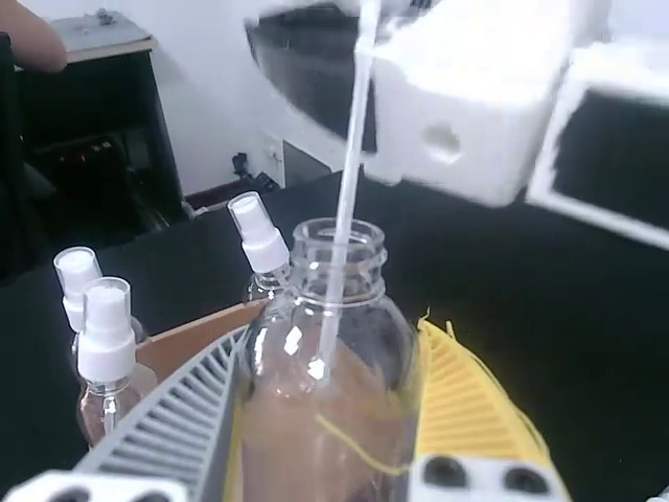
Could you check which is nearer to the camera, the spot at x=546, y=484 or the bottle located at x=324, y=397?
The spot at x=546, y=484
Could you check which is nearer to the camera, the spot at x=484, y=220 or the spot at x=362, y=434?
The spot at x=362, y=434
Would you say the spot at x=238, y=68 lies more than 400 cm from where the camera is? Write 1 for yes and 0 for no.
0
